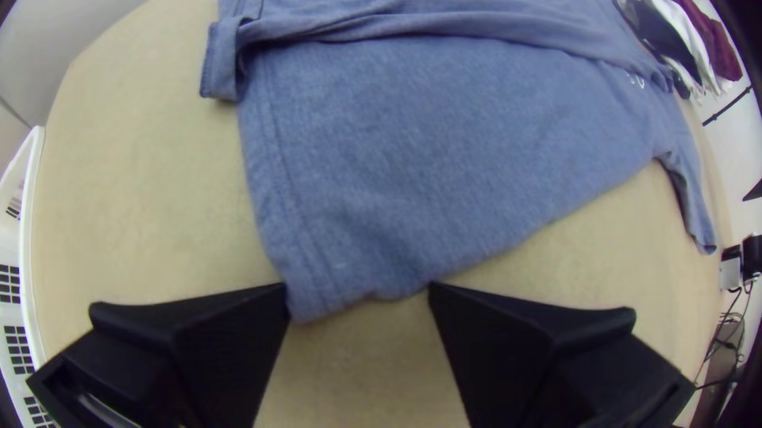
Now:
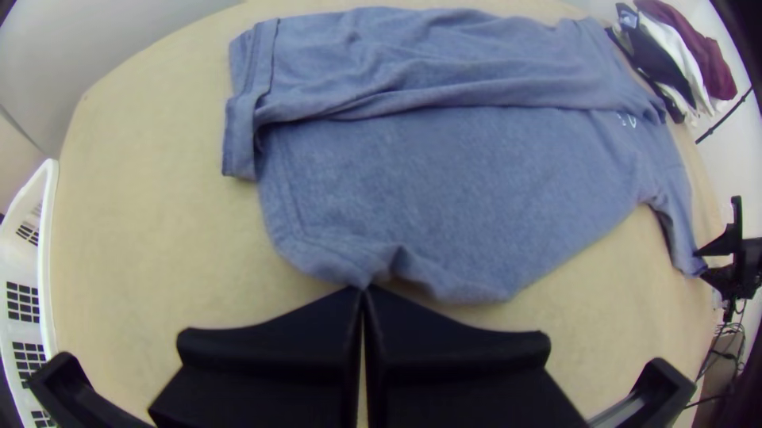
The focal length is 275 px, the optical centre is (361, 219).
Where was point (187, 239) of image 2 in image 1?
[160, 175]
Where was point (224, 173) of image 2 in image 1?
[202, 93]
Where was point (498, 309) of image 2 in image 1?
[521, 248]
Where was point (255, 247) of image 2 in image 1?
[232, 175]
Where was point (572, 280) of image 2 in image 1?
[595, 225]
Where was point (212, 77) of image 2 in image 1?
[200, 20]
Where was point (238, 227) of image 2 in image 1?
[214, 154]
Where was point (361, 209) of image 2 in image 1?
[354, 127]
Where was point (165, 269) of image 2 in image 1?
[136, 210]
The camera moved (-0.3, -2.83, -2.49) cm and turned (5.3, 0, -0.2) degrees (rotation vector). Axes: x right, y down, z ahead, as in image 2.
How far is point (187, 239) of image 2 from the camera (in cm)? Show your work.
Same point in image 1: (160, 175)
Lens distortion: too large to triangulate
Depth ≈ 15.6 cm
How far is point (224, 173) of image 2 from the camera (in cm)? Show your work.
Same point in image 1: (202, 93)
Lens distortion: too large to triangulate
Depth ≈ 15.8 cm
